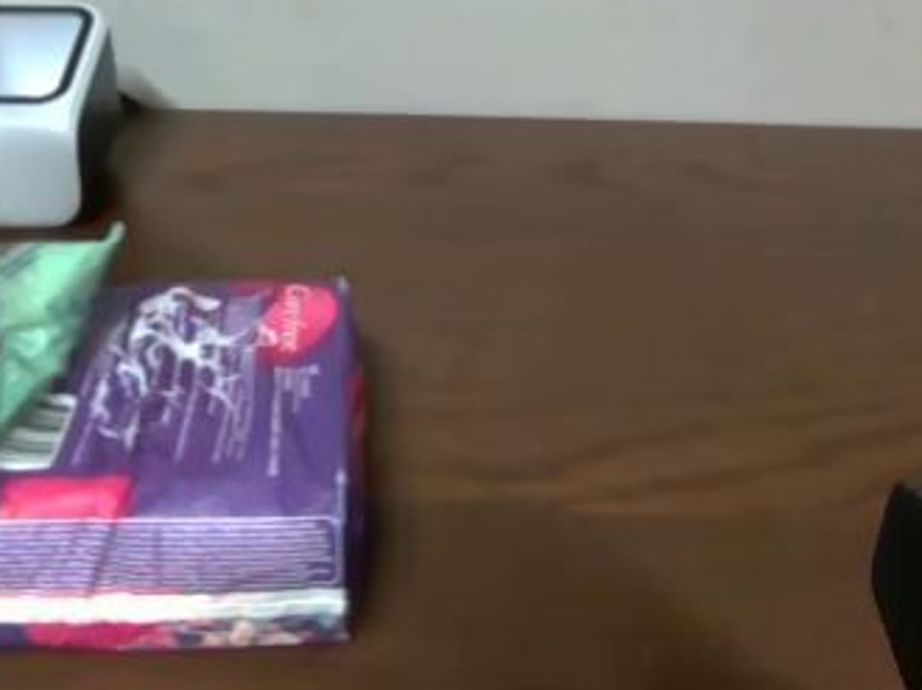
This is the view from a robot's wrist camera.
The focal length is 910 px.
fingertips to the purple pack (meters) = 0.166
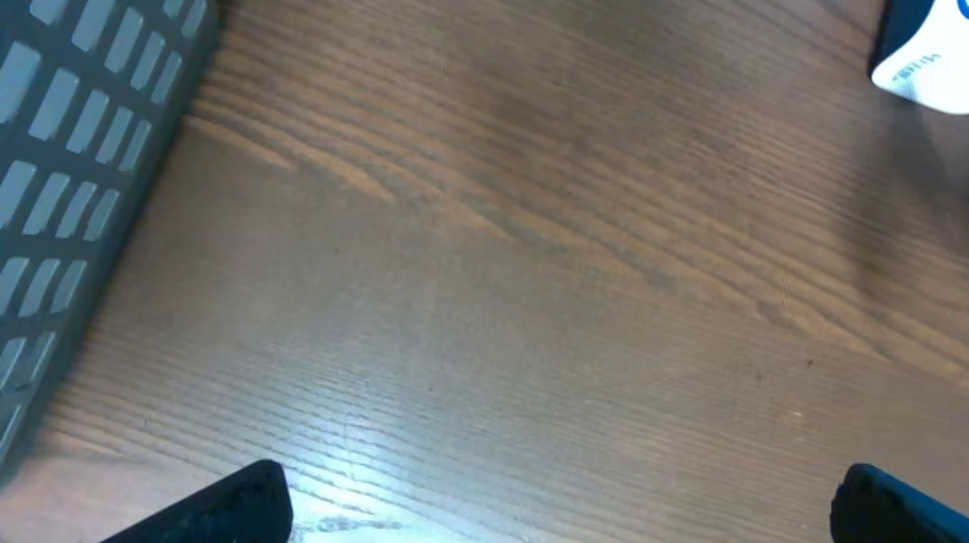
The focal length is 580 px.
fingertips to the grey basket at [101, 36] (meters) = 0.250
